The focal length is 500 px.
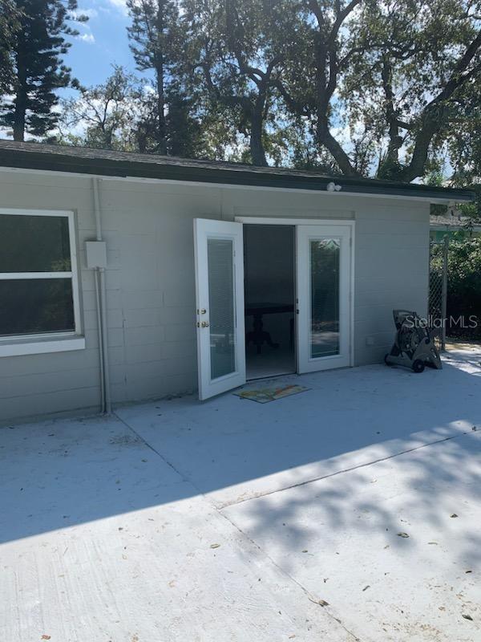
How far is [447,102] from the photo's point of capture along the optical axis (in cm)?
1243

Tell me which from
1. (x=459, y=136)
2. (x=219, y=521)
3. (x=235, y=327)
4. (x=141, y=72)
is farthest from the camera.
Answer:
(x=141, y=72)

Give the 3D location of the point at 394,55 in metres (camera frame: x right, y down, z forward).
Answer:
(4.48, -7.70, 14.39)

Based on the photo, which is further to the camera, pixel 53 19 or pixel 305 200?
pixel 53 19

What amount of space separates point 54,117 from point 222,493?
807 inches

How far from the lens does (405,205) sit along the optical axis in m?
7.48

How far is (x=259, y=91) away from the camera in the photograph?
1761 centimetres

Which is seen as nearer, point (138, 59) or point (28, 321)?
point (28, 321)

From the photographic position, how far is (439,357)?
728cm

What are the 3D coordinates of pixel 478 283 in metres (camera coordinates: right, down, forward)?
(4.64, -0.73, 9.64)

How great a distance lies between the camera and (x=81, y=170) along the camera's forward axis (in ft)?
14.4

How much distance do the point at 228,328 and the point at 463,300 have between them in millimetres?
6290

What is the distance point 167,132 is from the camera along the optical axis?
20.7 meters

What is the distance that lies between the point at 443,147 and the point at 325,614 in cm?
1469

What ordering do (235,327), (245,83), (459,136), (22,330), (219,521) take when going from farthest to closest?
(245,83)
(459,136)
(235,327)
(22,330)
(219,521)

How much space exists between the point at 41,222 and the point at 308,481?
3.57 m

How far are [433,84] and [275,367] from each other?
39.2 ft

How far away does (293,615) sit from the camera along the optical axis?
88.0 inches

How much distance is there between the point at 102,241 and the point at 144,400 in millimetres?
1814

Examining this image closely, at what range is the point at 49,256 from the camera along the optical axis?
5.05 meters

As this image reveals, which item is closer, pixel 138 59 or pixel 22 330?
pixel 22 330

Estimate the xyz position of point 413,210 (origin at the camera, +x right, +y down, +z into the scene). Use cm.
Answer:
(265, -169, 759)

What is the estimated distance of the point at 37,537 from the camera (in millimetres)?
2887
